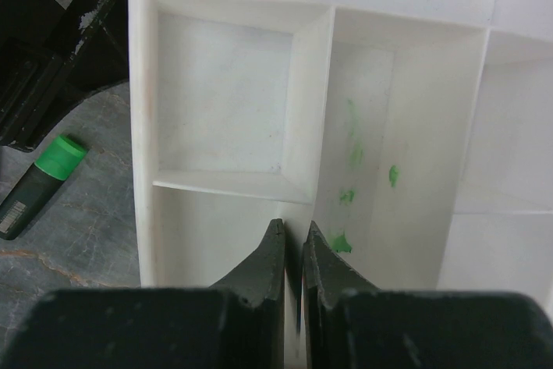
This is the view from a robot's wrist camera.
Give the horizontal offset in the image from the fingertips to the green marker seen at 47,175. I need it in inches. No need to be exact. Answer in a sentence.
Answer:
My estimate is 9 inches left.
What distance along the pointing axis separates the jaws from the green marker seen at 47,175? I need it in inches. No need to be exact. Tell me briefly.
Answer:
4 inches from the fingertips.
